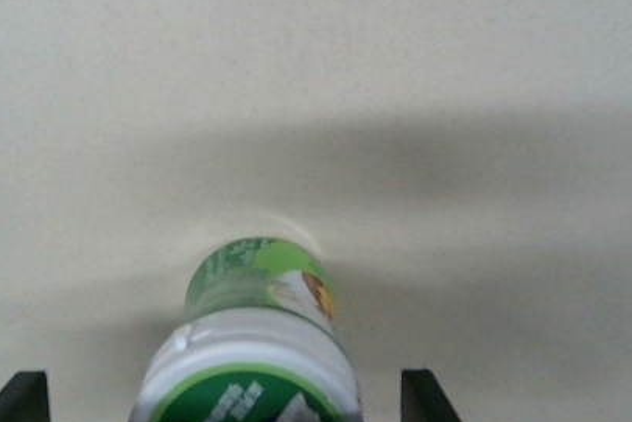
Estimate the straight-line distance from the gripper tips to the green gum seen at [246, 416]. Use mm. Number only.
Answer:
24
